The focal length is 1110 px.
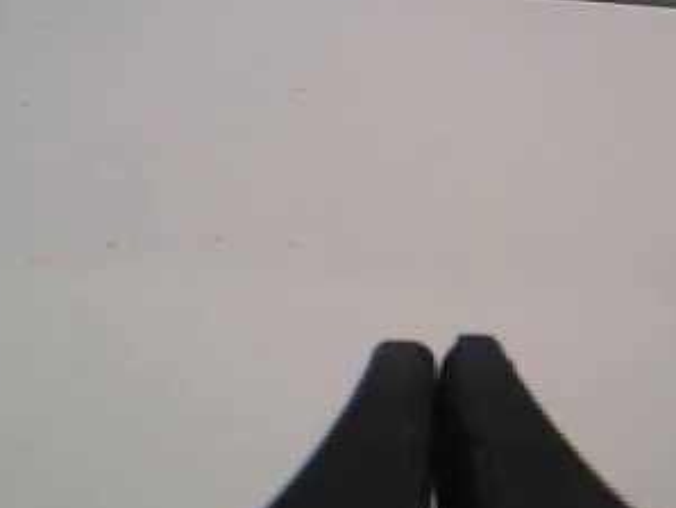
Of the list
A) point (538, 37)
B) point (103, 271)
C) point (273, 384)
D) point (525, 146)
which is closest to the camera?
point (273, 384)

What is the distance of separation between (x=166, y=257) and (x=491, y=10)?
0.293 m

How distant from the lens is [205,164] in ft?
1.686

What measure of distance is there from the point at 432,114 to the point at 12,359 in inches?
9.39

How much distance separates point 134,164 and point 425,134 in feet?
0.447

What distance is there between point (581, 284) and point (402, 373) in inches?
13.70

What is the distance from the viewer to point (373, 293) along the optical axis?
1.439 feet

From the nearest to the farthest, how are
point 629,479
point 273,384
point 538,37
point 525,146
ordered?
point 629,479 → point 273,384 → point 525,146 → point 538,37

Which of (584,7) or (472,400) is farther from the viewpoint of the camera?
(584,7)

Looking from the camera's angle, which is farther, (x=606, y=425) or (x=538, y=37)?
(x=538, y=37)

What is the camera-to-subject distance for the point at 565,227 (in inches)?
18.67

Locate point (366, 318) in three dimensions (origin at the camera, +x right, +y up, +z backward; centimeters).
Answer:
(1.1, -2.4, -42.8)

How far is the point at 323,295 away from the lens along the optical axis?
43.9 centimetres

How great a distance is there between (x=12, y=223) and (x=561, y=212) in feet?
0.761

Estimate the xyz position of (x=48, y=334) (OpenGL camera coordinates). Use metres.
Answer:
(-0.104, -0.029, -0.422)

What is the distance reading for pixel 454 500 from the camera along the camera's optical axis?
0.324 ft

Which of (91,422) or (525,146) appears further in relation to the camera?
(525,146)

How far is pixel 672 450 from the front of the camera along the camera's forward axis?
1.226ft

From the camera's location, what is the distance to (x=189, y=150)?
1.715ft

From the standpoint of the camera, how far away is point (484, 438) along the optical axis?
9.4 cm

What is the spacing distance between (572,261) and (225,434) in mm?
163

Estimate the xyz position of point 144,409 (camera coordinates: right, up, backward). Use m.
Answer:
(-0.065, -0.052, -0.391)

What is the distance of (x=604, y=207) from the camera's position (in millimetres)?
487
